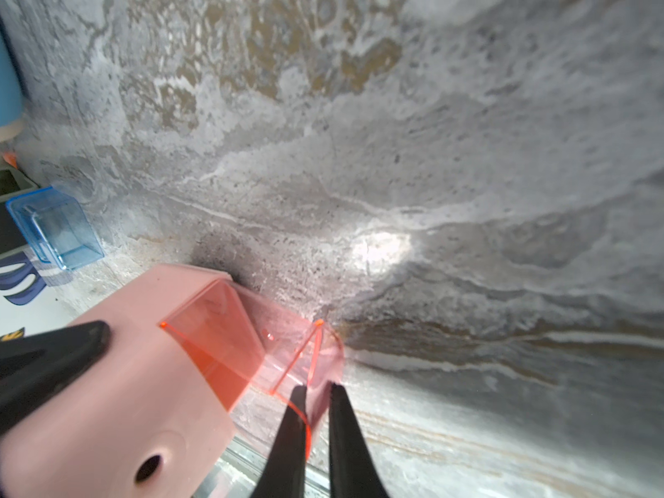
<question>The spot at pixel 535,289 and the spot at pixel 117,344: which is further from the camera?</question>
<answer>spot at pixel 117,344</answer>
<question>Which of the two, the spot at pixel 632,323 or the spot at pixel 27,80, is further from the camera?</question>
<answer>spot at pixel 27,80</answer>
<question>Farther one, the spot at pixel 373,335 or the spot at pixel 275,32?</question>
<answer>spot at pixel 373,335</answer>
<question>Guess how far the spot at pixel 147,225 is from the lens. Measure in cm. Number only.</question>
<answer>15.2</answer>
